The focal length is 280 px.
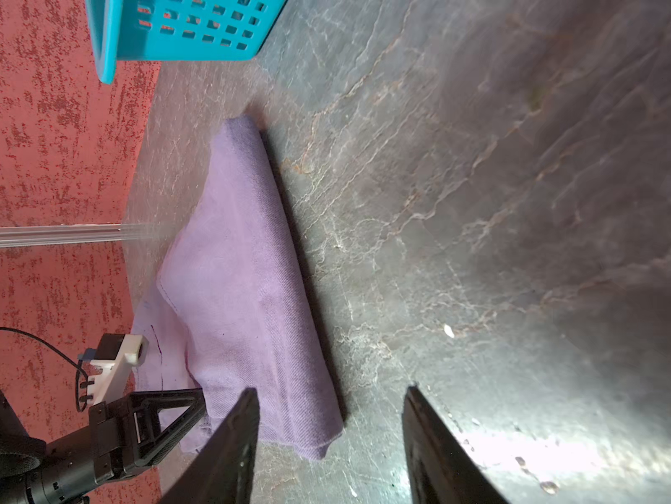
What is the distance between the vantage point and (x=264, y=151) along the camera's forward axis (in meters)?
0.23

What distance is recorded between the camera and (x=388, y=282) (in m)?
0.16

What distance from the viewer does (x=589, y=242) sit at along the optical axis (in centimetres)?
10.3

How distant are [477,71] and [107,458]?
408 millimetres

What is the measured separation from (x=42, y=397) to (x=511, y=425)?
3.086 ft

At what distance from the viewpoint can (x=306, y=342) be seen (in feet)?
0.65

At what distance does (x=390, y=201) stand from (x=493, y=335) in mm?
78

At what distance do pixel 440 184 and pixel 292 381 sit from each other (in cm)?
15.1

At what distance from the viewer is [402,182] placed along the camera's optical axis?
0.15 metres

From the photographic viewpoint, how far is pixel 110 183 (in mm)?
660

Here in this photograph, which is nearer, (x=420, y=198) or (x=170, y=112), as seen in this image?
(x=420, y=198)

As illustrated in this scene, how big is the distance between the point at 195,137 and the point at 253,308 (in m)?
0.23

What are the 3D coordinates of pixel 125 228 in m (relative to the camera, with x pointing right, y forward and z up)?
(-0.563, 0.734, 0.058)

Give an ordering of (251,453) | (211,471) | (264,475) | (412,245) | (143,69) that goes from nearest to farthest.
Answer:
1. (211,471)
2. (251,453)
3. (412,245)
4. (264,475)
5. (143,69)

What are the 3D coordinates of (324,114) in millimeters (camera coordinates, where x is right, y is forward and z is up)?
(-7, 186, 85)

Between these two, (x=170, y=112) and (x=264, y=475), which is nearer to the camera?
(x=264, y=475)

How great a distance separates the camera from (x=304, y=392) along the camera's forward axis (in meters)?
0.19

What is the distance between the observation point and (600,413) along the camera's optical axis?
0.11 m

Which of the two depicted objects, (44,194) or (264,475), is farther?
(44,194)

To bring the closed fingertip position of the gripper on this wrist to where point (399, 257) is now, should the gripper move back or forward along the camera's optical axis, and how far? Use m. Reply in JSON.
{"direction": "forward", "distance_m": 0.062}

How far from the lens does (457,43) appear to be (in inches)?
4.96

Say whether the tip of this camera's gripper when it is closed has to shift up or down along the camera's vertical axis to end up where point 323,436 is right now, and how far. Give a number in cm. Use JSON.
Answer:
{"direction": "down", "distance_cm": 6.3}

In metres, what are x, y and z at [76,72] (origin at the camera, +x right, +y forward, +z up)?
(-0.392, 0.408, 0.253)

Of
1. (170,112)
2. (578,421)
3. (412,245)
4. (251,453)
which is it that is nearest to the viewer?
(251,453)

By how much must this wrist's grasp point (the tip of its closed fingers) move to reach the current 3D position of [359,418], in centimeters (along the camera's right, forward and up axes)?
(1.8, 9.5, -5.4)

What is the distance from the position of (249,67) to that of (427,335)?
9.70 inches

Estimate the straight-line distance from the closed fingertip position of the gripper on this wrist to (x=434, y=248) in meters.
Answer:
0.09
